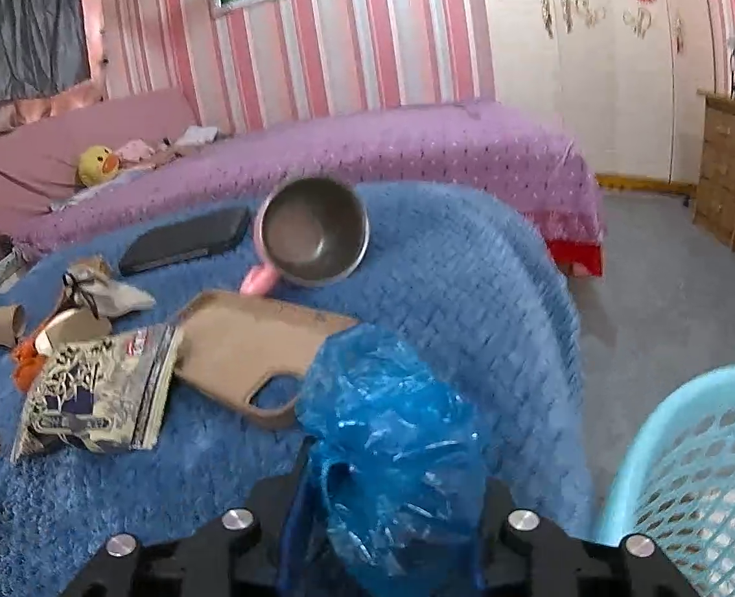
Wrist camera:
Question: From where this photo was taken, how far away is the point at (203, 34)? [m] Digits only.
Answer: 2.481

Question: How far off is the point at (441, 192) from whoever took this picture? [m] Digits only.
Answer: 0.388

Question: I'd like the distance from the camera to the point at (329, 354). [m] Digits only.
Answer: 0.116

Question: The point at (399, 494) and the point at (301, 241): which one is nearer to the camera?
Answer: point at (399, 494)

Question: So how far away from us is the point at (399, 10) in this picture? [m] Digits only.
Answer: 2.302

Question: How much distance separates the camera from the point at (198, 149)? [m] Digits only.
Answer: 2.229

